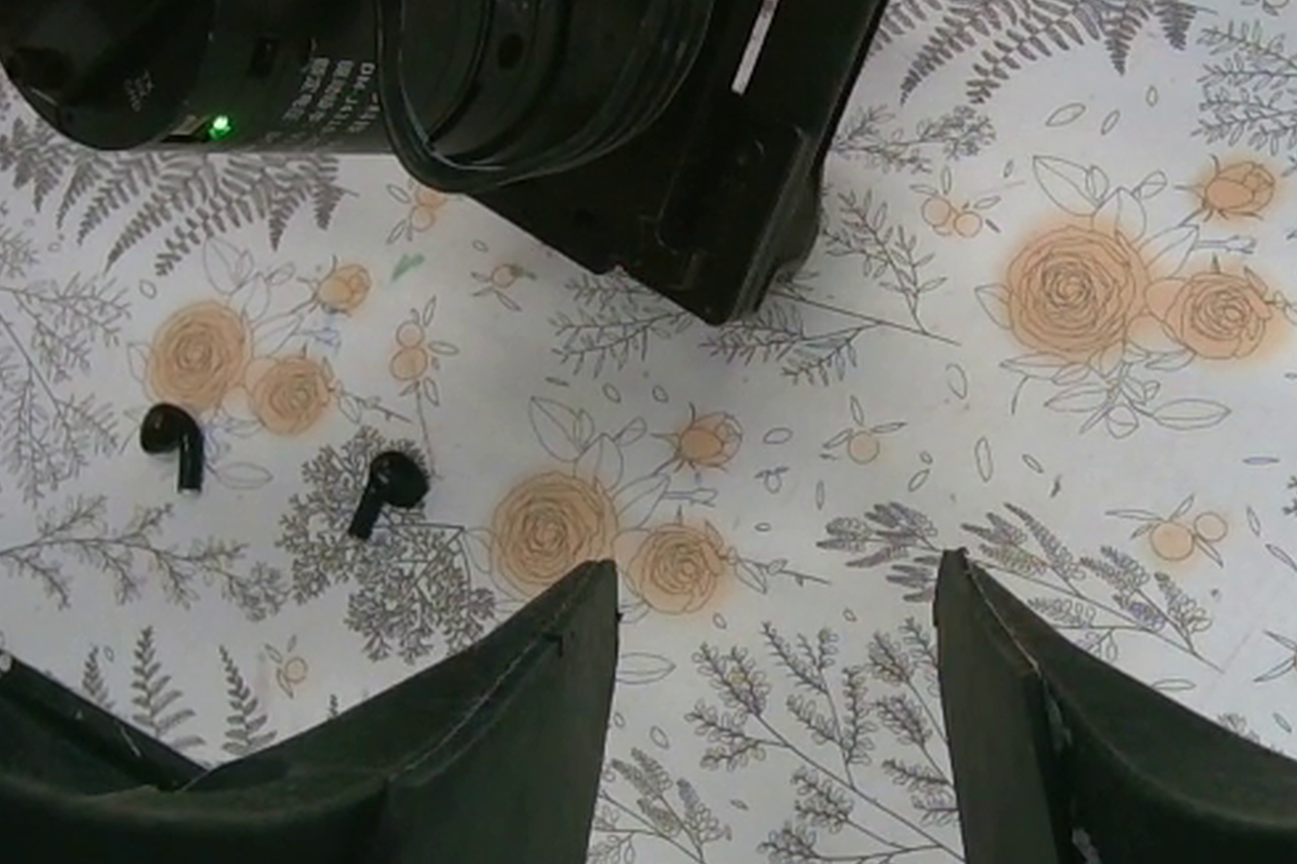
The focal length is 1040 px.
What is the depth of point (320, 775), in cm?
7.3
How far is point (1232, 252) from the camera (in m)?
0.298
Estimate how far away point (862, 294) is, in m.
0.315
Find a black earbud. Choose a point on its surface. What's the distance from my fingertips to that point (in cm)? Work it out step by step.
Where the fingertips would meet: at (775, 586), depth ≈ 14.9 cm
Black earbud: at (170, 429), depth ≈ 33.7 cm
Forward = object depth − fingertip depth = 33.7 − 14.9 = 18.8 cm
Right of the fingertips ≈ -20.0 cm
Down from the fingertips ≈ -2.7 cm
Distance = √(forward² + right² + down²) = √(18.8² + (-20.0)² + (-2.7)²) = 27.6 cm
